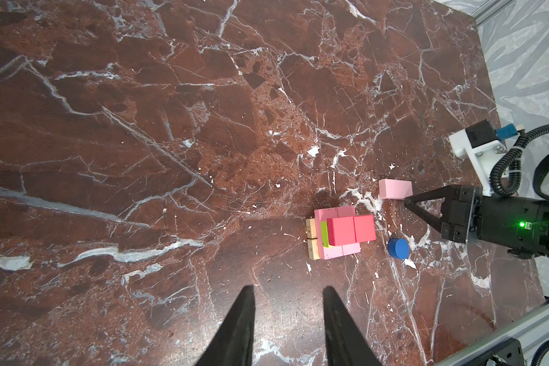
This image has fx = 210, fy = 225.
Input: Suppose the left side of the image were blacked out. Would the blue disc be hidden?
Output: No
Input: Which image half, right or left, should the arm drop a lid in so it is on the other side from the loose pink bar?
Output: Left
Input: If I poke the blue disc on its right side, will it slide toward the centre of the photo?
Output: Yes
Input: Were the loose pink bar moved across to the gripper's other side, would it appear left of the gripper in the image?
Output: Yes
